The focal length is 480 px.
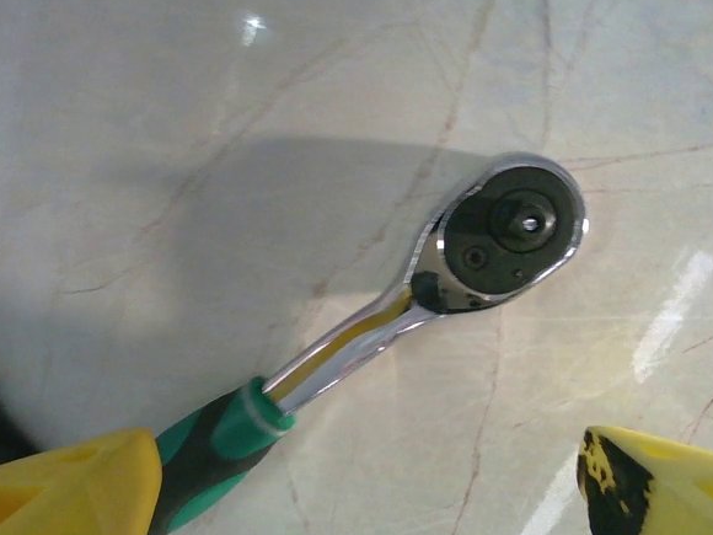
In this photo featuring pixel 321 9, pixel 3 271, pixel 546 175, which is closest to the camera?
pixel 546 175

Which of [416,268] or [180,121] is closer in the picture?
[416,268]

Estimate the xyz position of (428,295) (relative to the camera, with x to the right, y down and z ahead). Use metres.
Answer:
(0.016, 0.006, 0.106)

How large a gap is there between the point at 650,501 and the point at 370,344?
66mm

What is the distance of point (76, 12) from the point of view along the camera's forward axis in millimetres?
131

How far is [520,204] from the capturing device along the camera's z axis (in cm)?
9.6

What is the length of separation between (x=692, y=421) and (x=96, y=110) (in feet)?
0.563

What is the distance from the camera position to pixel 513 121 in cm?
11.0

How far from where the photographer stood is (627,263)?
109mm

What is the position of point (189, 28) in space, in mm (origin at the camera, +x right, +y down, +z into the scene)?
(-43, -62, 125)

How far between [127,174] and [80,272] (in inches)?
1.34

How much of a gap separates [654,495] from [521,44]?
0.091m

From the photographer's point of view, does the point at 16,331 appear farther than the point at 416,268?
Yes

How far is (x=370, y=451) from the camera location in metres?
0.130

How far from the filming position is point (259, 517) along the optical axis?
14.1 centimetres

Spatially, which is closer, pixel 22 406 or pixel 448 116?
pixel 448 116

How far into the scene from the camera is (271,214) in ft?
0.416

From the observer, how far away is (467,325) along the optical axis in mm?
119

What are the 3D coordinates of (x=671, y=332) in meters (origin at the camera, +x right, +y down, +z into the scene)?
(0.072, 0.015, 0.108)

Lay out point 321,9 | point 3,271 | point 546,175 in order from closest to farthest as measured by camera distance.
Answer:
point 546,175 < point 321,9 < point 3,271

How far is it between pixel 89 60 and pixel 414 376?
0.123 meters

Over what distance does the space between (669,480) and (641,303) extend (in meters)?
0.051

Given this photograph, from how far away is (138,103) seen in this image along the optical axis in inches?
5.15
